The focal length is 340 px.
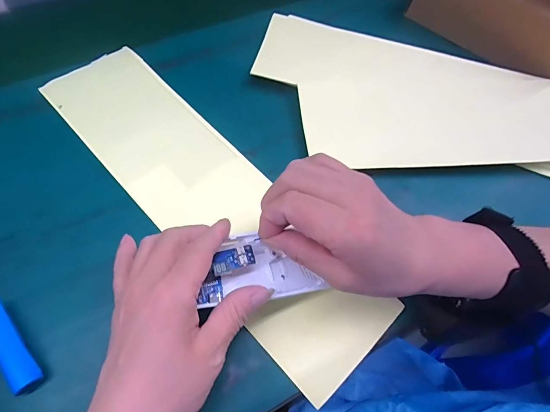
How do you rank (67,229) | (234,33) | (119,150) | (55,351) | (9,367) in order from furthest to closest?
(234,33), (119,150), (67,229), (55,351), (9,367)

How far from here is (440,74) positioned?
43.9cm

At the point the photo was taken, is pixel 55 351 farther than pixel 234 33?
No

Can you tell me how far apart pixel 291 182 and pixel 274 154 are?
0.423 ft

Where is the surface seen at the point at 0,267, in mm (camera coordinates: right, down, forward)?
(-226, 50, 262)

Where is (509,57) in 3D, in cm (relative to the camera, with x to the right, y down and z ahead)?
(27.7, -17.7, 43.5)

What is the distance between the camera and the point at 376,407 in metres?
0.257

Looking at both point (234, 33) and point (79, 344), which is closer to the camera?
point (79, 344)

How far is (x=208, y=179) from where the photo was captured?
1.050 feet

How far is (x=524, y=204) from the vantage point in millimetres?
366

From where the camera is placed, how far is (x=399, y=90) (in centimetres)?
45.7

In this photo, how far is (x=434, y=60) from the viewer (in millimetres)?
429

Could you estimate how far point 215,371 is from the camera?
0.188 m

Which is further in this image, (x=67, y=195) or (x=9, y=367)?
(x=67, y=195)

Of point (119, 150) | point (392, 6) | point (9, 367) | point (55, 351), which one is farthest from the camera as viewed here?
point (392, 6)

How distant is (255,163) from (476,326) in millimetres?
226

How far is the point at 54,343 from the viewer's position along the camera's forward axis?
0.813 feet

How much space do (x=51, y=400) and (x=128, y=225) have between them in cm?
14.0

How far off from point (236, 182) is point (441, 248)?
0.177 m

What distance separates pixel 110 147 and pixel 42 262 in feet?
0.402

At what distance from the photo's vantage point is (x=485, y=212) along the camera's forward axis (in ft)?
0.849

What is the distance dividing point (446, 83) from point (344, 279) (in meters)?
0.341

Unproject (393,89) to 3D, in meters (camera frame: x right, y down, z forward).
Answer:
(0.151, -0.151, 0.458)
